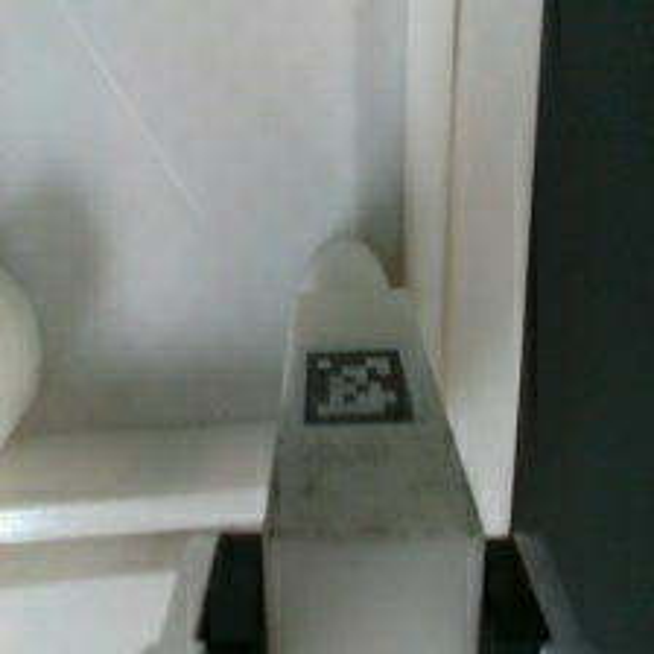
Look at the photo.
**So how far away from us is pixel (124, 141) in this picture, in cm? Roughly is fine. Answer in a sentence.**
It's roughly 14 centimetres from the lens.

**Can you tell how far pixel (267, 436) is from the camera, in cm? Roughly is fine. Tell me briefly.**
15 centimetres from the camera.

**Along the viewing direction, how far away is pixel (462, 278), in cm? Roughly is fine. Tell me briefly.**
13 centimetres.

**Which of pixel (503, 518) and pixel (620, 363) is at the front, depth-wise? Answer in a sentence.**
Pixel (503, 518) sits closer.

**Range to pixel (71, 503), in cm? Roughly is fine. Tell me briefly.**
About 14 centimetres from the camera.

**Work out how far pixel (144, 147) is from the camera's viewpoint. [cm] Roughly is fine. Answer in a sentence.**
Pixel (144, 147) sits about 14 centimetres away.

